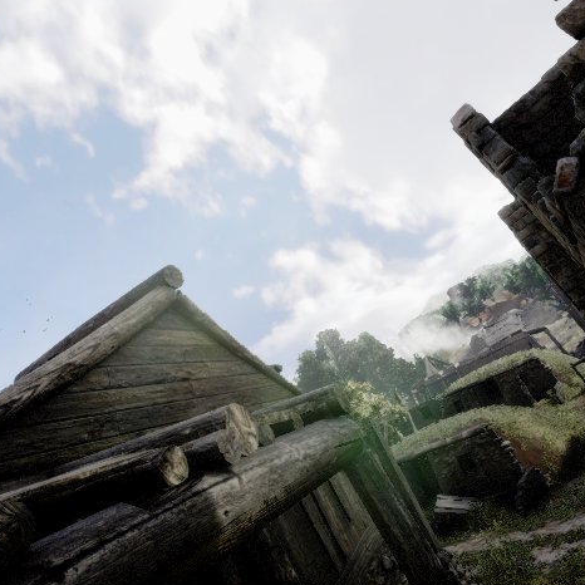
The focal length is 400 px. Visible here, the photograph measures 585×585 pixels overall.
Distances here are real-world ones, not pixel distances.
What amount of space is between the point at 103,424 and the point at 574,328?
258 feet

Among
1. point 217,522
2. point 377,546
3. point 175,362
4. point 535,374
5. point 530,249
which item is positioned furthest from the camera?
point 535,374

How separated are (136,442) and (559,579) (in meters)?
10.7

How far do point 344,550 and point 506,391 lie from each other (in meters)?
28.3

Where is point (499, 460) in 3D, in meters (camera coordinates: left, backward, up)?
(-9.06, -17.72, -7.30)

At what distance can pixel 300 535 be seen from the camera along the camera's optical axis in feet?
22.1

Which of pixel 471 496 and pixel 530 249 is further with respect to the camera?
pixel 471 496

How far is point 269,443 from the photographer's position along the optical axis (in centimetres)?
387

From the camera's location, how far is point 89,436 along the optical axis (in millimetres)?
4960

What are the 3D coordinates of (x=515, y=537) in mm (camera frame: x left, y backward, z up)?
(-6862, -12550, -7508)

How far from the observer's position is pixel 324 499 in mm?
7808

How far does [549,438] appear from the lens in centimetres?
1873

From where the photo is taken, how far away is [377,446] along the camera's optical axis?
37.6 feet

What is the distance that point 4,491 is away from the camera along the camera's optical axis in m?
3.89

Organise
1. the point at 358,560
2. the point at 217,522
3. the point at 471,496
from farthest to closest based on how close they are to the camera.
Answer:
the point at 471,496
the point at 358,560
the point at 217,522

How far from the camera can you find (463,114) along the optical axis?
8.72 meters

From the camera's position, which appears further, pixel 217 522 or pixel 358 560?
pixel 358 560

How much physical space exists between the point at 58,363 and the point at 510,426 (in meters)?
19.2

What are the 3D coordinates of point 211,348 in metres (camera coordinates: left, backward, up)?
(1.51, -7.66, -1.03)

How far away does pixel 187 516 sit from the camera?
2480 millimetres

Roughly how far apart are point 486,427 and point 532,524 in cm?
590

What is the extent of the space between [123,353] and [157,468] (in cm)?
354

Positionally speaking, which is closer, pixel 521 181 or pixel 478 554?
pixel 521 181
